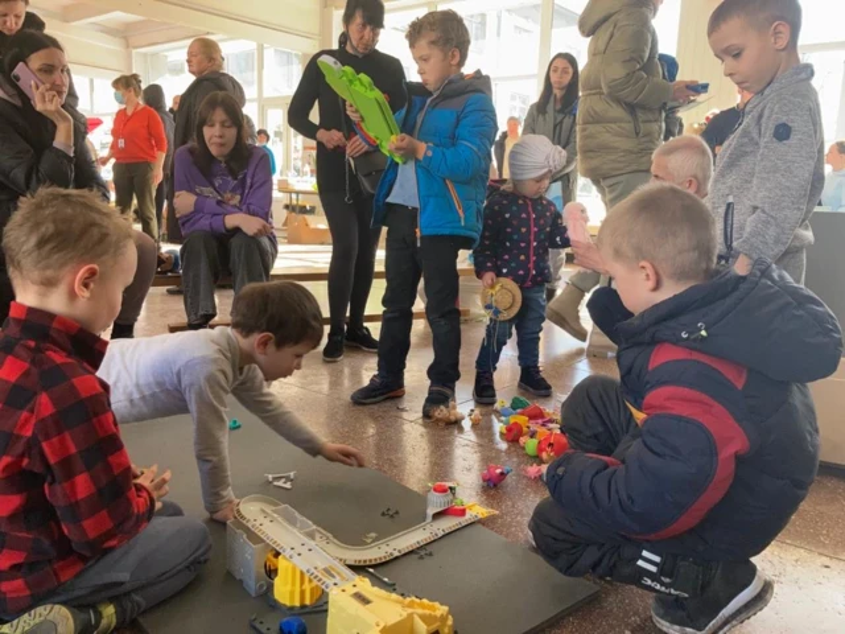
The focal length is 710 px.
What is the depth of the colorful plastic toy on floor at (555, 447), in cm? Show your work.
Edges: (538, 454), (566, 437)
True size ≈ 9.8 cm
Size in the image = √((566 - 538)² + (454 - 437)²) = 33 px
Distance from the camera = focal length × true size / size in the image = 710 × 9.8 / 33 = 210.8 cm
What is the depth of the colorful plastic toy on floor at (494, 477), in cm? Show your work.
Edges: (481, 473), (510, 473)
True size ≈ 7.8 cm
Size in the image = 510 - 481 = 29 px
Distance from the camera = focal length × true size / size in the image = 710 × 7.8 / 29 = 191.0 cm
